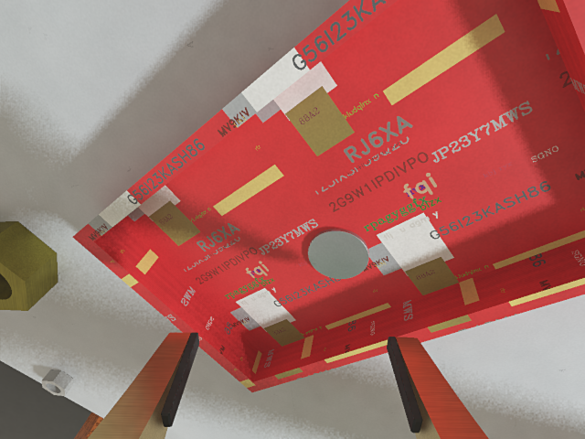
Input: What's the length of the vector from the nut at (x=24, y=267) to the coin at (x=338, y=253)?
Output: About 14.2 cm.
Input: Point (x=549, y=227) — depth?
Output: About 11.9 cm.
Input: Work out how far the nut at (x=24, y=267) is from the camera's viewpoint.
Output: About 16.5 cm.
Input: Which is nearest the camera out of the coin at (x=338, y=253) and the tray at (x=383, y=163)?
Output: The tray.
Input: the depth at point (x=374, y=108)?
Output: About 11.0 cm.
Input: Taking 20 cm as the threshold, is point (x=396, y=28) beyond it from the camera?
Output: No.
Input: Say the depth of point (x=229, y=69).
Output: About 11.5 cm.
